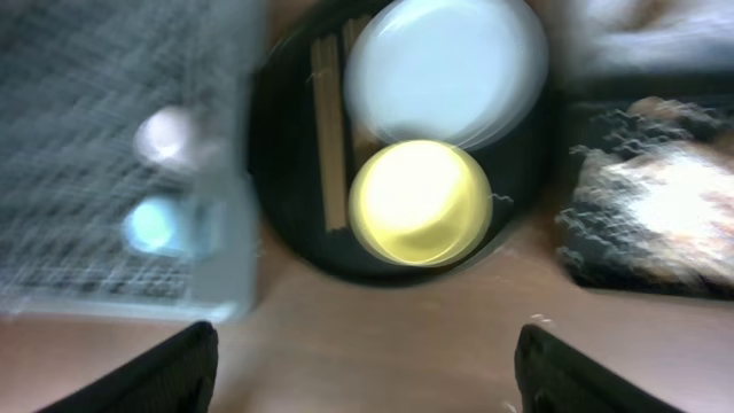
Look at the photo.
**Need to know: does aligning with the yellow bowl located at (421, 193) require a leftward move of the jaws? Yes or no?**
No

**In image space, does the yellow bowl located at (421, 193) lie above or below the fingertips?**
Above

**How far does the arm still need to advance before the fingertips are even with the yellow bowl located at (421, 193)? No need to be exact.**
30 cm

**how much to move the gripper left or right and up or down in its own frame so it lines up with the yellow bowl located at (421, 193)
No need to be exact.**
Right: 6 cm / down: 8 cm

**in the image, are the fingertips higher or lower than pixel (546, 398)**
Higher

